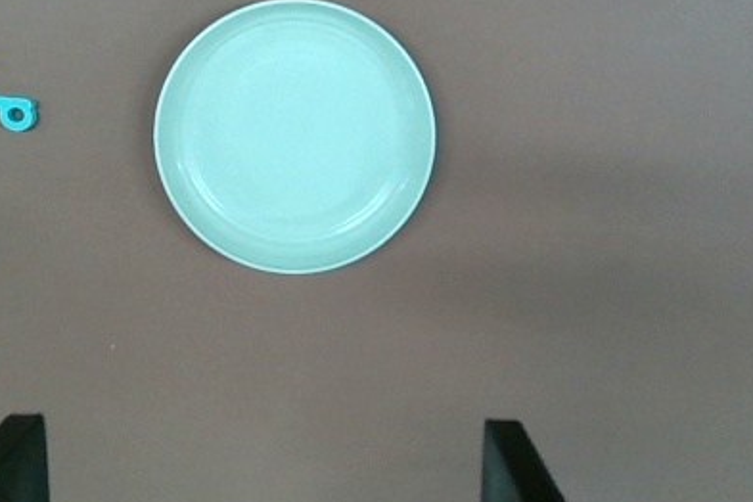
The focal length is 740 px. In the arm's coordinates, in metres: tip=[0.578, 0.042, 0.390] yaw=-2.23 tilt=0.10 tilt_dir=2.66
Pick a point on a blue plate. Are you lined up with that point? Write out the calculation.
Blue plate: pixel (297, 115)
Spot straight below the gripper: (291, 136)
Error right in the picture: about 0.005 m
Error up in the picture: about 0.014 m
Picture right, in the arm's axes = (cos(yaw), sin(yaw)) = (cos(-2.23), sin(-2.23)) = (-0.612, -0.790)
Picture up, in the arm's axes = (-sin(yaw), cos(yaw)) = (0.790, -0.612)
Move = error right * picture right + error up * picture up = 0.005 * (-0.612, -0.790) + 0.014 * (0.790, -0.612) = (0.008, -0.013) m
Goal = tip + move = (0.578, 0.042) + (0.008, -0.013) = (0.586, 0.029) m
Length of the move = sqrt(0.008^2 + (-0.013)^2) = 0.015 m
Lined up (within 0.02 m)? 0.015 < 0.02, so yes
